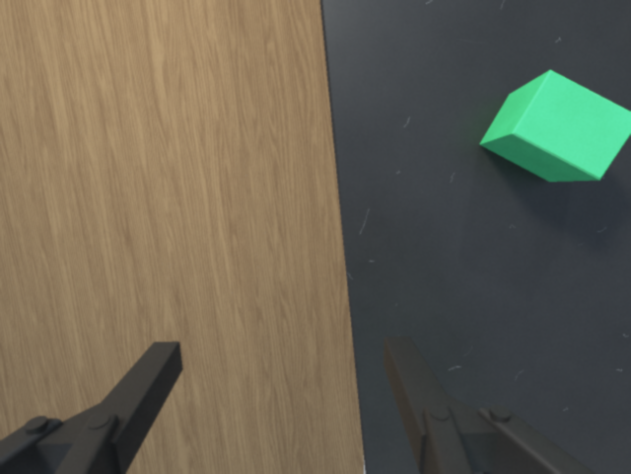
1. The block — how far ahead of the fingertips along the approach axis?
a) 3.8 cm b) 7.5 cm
b) 7.5 cm
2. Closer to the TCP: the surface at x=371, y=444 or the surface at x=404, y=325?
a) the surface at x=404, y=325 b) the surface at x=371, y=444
a) the surface at x=404, y=325
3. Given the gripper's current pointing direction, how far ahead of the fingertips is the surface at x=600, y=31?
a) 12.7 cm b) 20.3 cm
a) 12.7 cm
